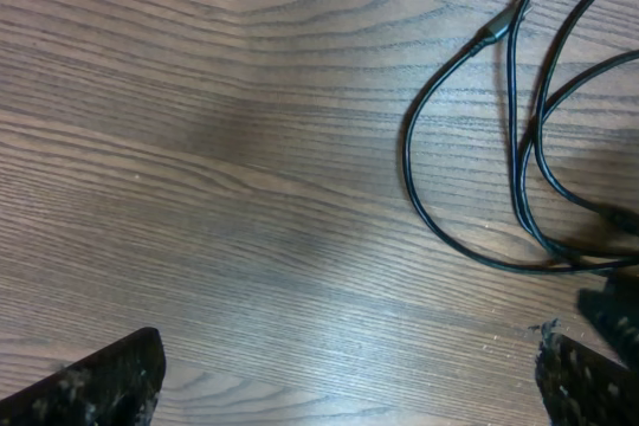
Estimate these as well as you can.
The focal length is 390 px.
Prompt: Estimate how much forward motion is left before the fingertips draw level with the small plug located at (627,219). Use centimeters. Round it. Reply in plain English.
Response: The forward distance from the fingertips along the tool axis to the small plug located at (627,219) is 16 cm.

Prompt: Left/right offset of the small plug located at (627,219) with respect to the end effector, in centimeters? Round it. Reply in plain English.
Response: Measured left/right from the fingertips, the small plug located at (627,219) sits 19 cm right.

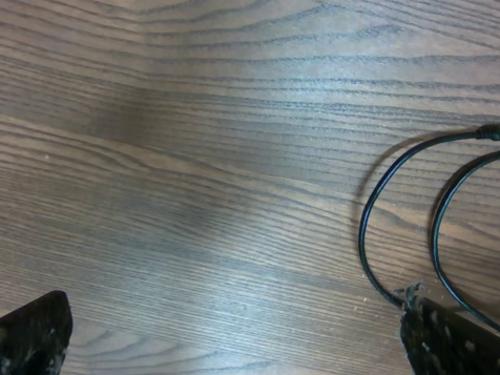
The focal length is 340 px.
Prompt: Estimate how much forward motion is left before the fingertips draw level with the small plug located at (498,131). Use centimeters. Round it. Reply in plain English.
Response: The forward distance from the fingertips along the tool axis to the small plug located at (498,131) is 17 cm.

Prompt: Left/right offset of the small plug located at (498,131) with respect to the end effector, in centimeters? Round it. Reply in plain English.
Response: Measured left/right from the fingertips, the small plug located at (498,131) sits 19 cm right.

